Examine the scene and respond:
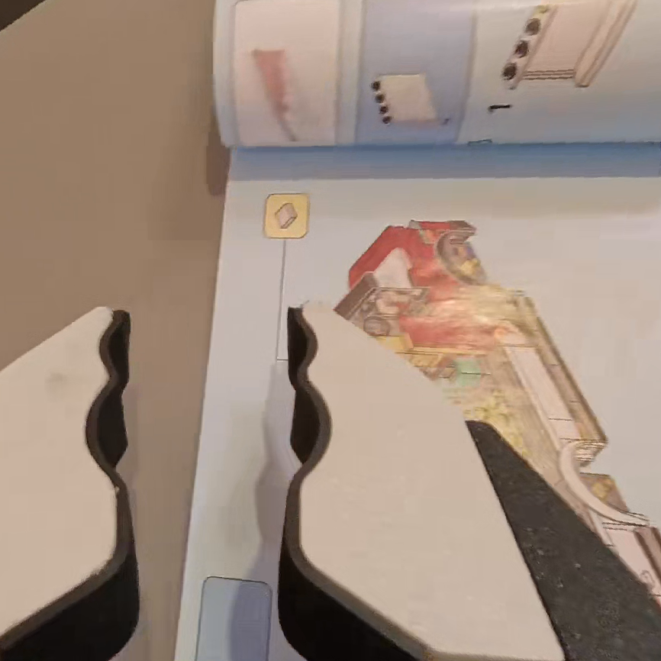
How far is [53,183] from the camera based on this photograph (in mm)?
193

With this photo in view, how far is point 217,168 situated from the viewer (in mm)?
195

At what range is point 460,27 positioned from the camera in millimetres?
161

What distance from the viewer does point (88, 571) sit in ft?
0.214

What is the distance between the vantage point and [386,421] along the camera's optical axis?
3.77 inches

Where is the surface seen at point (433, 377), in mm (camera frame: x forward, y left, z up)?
(167, -24, -13)

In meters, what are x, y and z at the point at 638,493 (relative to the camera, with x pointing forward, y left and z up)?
(0.158, -0.069, -0.039)

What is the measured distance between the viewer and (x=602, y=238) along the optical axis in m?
0.181

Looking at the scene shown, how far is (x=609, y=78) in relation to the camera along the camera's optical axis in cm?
16.6

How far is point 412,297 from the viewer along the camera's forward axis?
0.575ft

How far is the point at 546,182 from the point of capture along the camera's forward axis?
18.7 cm

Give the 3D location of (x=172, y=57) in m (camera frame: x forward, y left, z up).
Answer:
(0.212, 0.057, 0.095)
